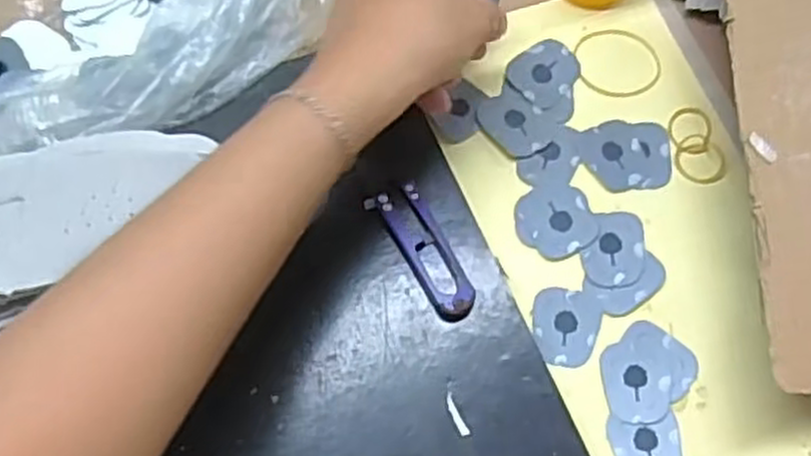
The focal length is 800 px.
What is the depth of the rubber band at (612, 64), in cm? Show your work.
Opposite edges: (579, 63), (661, 63)
Actual span: about 4.6 cm
Span in pixels = 661 - 579 = 82 px
Distance = focal length * actual span / span in pixels = 800 * 4.6 / 82 = 44.9 cm
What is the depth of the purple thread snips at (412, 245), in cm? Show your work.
Opposite edges: (382, 191), (468, 317)
Actual span: about 7.2 cm
Span in pixels = sqrt((468 - 382)^2 + (317 - 191)^2) = 153 px
Distance = focal length * actual span / span in pixels = 800 * 7.2 / 153 = 37.6 cm
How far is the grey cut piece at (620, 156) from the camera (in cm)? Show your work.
Opposite edges: (580, 156), (671, 156)
Actual span: about 4.9 cm
Span in pixels = 671 - 580 = 91 px
Distance = focal length * actual span / span in pixels = 800 * 4.9 / 91 = 43.1 cm
